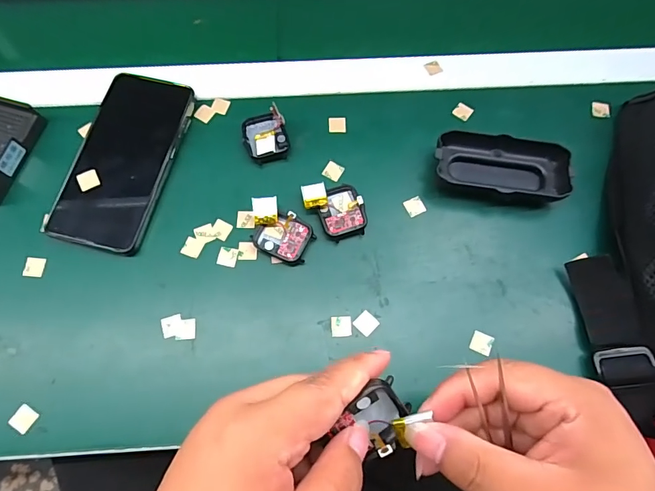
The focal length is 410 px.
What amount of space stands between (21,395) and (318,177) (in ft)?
0.935

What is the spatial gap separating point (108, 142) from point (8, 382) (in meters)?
0.205

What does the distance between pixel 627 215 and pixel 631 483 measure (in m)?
0.232

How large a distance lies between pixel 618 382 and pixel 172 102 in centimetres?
42.5

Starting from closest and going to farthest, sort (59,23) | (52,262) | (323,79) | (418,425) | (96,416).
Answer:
(418,425), (96,416), (52,262), (323,79), (59,23)

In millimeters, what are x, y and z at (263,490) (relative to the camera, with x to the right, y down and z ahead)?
(-24, 92, 155)

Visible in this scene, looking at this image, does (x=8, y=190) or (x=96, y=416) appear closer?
(x=96, y=416)

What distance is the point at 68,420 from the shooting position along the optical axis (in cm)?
30.4

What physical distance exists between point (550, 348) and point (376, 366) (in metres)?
0.192

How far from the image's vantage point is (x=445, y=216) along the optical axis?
0.357 meters

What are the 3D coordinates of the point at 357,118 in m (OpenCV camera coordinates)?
(0.028, -0.119, 0.386)

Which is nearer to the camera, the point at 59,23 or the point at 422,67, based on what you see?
the point at 422,67

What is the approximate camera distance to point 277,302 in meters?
0.330

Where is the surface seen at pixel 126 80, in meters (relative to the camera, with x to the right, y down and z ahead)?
(-0.183, -0.150, 0.377)

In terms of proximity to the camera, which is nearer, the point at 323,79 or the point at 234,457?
the point at 234,457

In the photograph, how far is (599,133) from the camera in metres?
0.387

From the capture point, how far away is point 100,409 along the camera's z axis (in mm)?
306

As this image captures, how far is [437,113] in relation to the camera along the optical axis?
1.279ft

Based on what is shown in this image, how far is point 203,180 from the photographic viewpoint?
0.364 metres

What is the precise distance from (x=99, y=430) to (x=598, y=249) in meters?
0.414

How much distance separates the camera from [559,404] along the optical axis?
0.603ft

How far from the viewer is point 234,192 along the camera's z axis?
0.361 metres

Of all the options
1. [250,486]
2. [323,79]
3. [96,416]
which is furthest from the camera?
[323,79]
